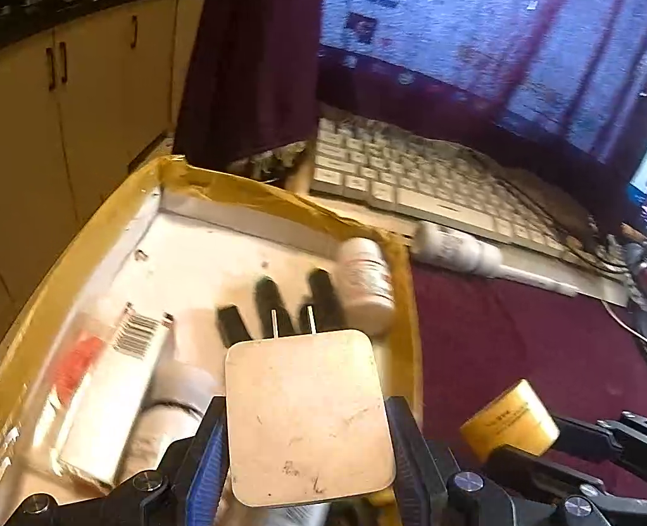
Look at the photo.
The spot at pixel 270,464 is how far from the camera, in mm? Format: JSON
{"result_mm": 88}
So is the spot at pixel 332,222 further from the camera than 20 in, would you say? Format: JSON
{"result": false}
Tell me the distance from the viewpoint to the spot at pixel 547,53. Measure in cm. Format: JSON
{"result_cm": 30}
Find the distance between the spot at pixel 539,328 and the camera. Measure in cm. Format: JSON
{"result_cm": 30}
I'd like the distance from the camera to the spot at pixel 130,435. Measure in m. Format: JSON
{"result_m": 0.14}
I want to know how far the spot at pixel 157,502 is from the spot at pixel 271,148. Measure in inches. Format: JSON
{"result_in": 12}
